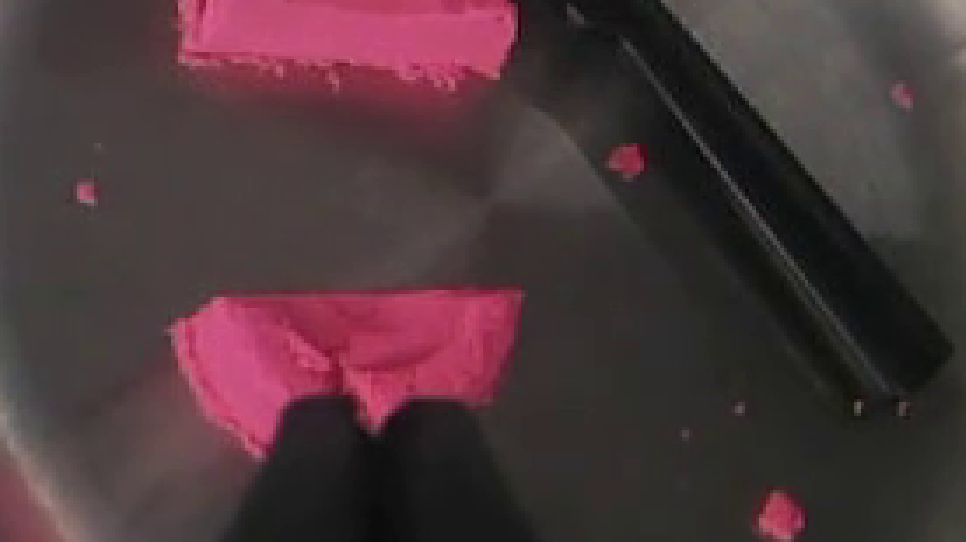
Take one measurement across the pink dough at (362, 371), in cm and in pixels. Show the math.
True size ≈ 6.3 cm
Opposite edges: (188, 376), (503, 367)
Size in the image = sqrt((503 - 188)^2 + (376 - 367)^2) = 315 px
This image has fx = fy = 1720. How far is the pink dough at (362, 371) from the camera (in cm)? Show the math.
Distance = focal length * true size / size in the image = 1720 * 6.3 / 315 = 34.4 cm
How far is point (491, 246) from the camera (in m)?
0.372
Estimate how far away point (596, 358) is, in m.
0.369
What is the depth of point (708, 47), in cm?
40.2
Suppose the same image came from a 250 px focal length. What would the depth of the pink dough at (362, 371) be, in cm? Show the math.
Distance = focal length * true size / size in the image = 250 * 6.3 / 315 = 5.0 cm
